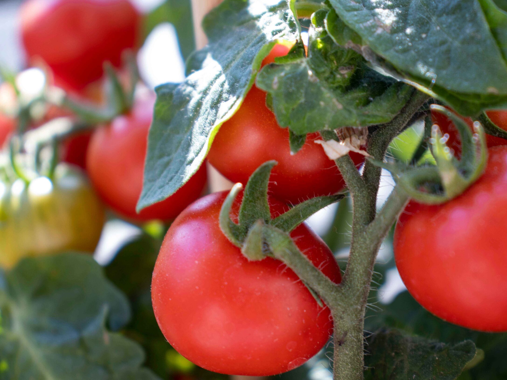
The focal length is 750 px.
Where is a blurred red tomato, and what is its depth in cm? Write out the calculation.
Pixel: (130, 165)
Edges: (109, 123), (166, 220)
Span in pixels = √((166 − 109)² + (220 − 123)²) = 113 px
Physical span ≈ 6.0 cm
Distance from the camera = focal length × physical span ÷ span in pixels = 750 × 6.0 ÷ 113 = 39.8 cm
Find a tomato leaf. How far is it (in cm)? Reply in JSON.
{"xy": [474, 104], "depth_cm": 20.9}
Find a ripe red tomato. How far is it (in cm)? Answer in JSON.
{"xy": [498, 244], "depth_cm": 20.4}
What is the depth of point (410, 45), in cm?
21.1
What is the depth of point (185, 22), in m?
0.449
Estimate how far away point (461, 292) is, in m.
0.209
